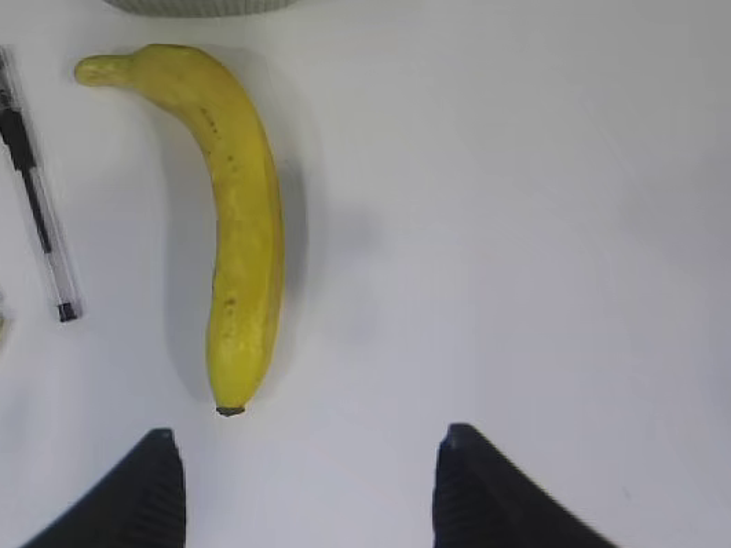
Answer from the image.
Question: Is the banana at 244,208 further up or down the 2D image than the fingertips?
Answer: Up

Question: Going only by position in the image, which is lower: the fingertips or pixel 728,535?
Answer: Pixel 728,535

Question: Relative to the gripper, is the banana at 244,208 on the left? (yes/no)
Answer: Yes

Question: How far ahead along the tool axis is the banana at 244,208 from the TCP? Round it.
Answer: 21 cm

